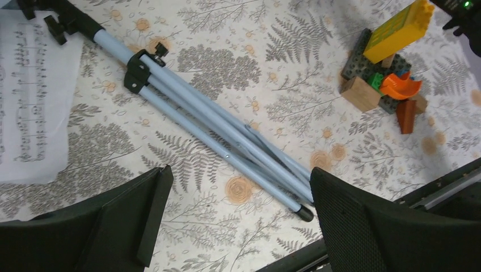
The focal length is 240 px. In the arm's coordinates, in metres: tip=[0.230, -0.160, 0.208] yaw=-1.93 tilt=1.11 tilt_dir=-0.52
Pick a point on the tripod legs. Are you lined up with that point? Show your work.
Tripod legs: at (227, 136)
Going straight down, the gripper lands at: (195, 181)
Gap right in the picture ≈ 0.035 m
Gap up in the picture ≈ 0.059 m
Picture right, in the arm's axes = (cos(yaw), sin(yaw)) = (cos(-1.93), sin(-1.93)) = (-0.352, -0.936)
Picture up, in the arm's axes = (-sin(yaw), cos(yaw)) = (0.936, -0.352)
Move = gap right · picture right + gap up · picture up = 0.035 · (-0.352, -0.936) + 0.059 · (0.936, -0.352) = (0.043, -0.054) m
New position = tip + move = (0.230, -0.160) + (0.043, -0.054) = (0.273, -0.214) m
Length of the move = √(0.043² + (-0.054)²) = 0.069 m
Lined up (within 0.02 m)? 0.069 ≥ 0.02, so no
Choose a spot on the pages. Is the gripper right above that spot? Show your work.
Pages: at (31, 96)
Going straight down, the gripper lands at: (195, 181)
Gap right in the picture ≈ -0.202 m
Gap up in the picture ≈ 0.098 m
Picture right, in the arm's axes = (cos(yaw), sin(yaw)) = (cos(-1.93), sin(-1.93)) = (-0.352, -0.936)
Picture up, in the arm's axes = (-sin(yaw), cos(yaw)) = (0.936, -0.352)
Move = gap right · picture right + gap up · picture up = -0.202 · (-0.352, -0.936) + 0.098 · (0.936, -0.352) = (0.163, 0.155) m
New position = tip + move = (0.230, -0.160) + (0.163, 0.155) = (0.393, -0.005) m
Length of the move = √(0.163² + 0.155²) = 0.225 m
Lined up (within 0.02 m)? 0.225 ≥ 0.02, so no
